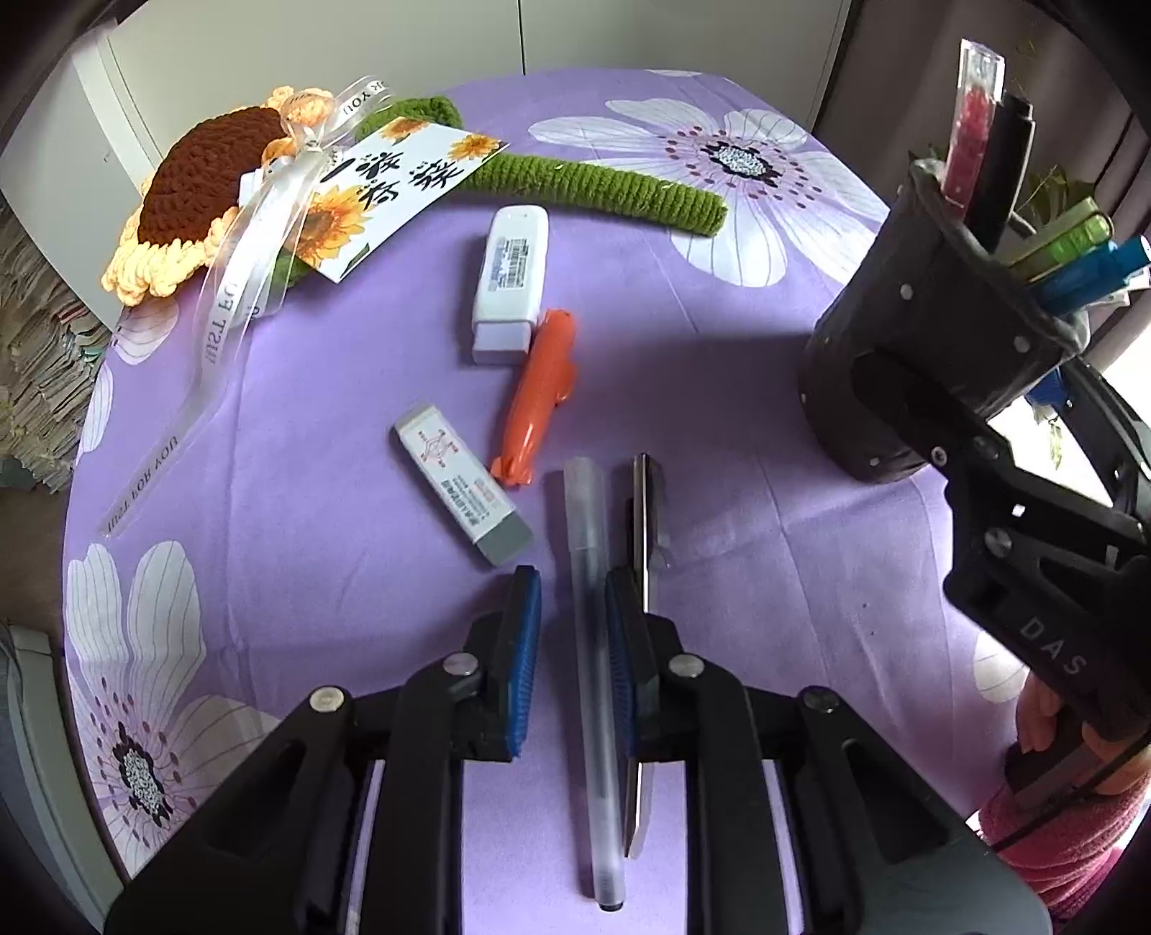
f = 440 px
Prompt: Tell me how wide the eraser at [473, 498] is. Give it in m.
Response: About 0.016 metres.

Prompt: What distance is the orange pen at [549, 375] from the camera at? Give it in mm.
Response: About 142 millimetres.

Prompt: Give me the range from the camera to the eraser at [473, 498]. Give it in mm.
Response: About 127 millimetres.

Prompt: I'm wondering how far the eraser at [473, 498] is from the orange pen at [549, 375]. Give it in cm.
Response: About 4.7 centimetres.

